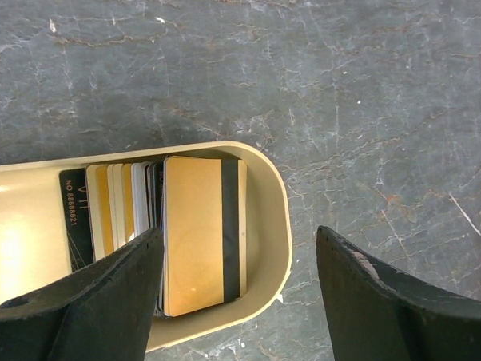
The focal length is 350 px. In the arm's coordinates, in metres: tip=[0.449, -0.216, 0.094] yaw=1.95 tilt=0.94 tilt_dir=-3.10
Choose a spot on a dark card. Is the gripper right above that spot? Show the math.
Dark card: at (71, 177)
Spot straight below the gripper: (202, 225)
Error right in the picture: about -0.066 m
Error up in the picture: about 0.026 m
Picture right, in the arm's axes = (cos(yaw), sin(yaw)) = (cos(1.95), sin(1.95)) = (-0.370, 0.929)
Picture up, in the arm's axes = (-sin(yaw), cos(yaw)) = (-0.929, -0.370)
Move = error right * picture right + error up * picture up = -0.066 * (-0.370, 0.929) + 0.026 * (-0.929, -0.370) = (0.000, -0.071) m
Goal = tip + move = (0.449, -0.216) + (0.000, -0.071) = (0.449, -0.287) m
Length of the move = sqrt(0.000^2 + (-0.071)^2) = 0.071 m
Lined up (within 0.02 m)? 0.071 >= 0.02, so no
